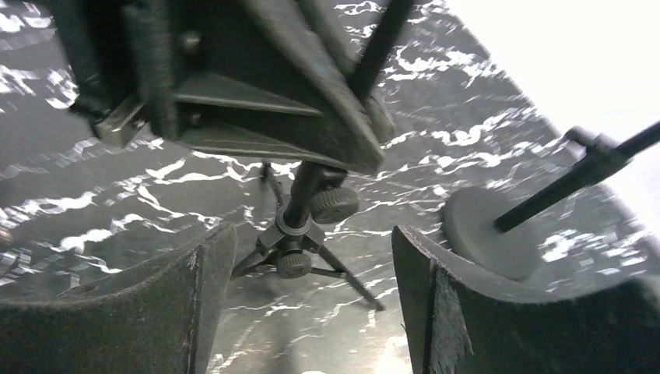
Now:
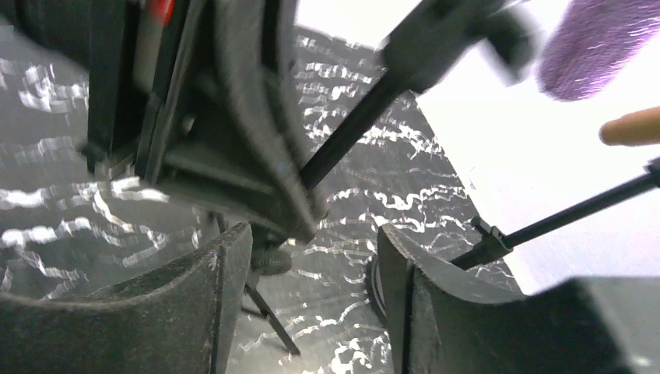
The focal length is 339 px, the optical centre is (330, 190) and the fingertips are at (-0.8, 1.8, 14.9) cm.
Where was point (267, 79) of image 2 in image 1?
out of view
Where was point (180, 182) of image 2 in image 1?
[207, 131]
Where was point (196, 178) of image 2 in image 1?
[224, 124]
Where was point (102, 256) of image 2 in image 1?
[158, 246]
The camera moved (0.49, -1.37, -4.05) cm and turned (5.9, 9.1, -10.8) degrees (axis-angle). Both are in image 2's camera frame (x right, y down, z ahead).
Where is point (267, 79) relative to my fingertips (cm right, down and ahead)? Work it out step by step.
Match in image 1: out of view, so can't triangulate
Estimated depth: about 13.9 cm
Right of the camera = (x - centre x) * depth / focal length = (267 - 330) * 13.9 / 339 = -2.6 cm
Down from the camera = (y - centre y) * depth / focal length = (79 - 190) * 13.9 / 339 = -4.6 cm
Offset = (right, down, depth) - fingertips = (-2.6, -4.6, 13.9) - (-0.8, 1.8, 14.9) = (-1.8, -6.4, -1.0) cm
Between the fingers? no
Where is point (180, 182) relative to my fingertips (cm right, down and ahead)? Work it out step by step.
Match in image 1: (207, 131)
Lens distortion: small
Without the rotation = (207, 131) rotated by (-5.9, -9.1, 10.8) degrees = (156, 135)
Shift in y = 135 - 182 = -47 px
Pixels from centre = 135 - 190 = -55 px
Depth = (focal length * move down - pixels from centre * move ahead) / shift = (339 * (-1.37) - (-55) * (-4.05)) / (-47) = (-464.43 - 222.75) / (-47) = -687.18 / (-47) = 14.6 cm
Right of the camera = (x - centre x) * depth / focal length = (180 - 330) * 14.6 / 339 = -6.5 cm
Down from the camera = (y - centre y) * depth / focal length = (182 - 190) * 14.6 / 339 = -0.3 cm
Offset = (right, down, depth) - fingertips = (-6.5, -0.3, 14.6) - (-0.8, 1.8, 14.9) = (-5.7, -2.1, -0.3) cm
Between the fingers? no
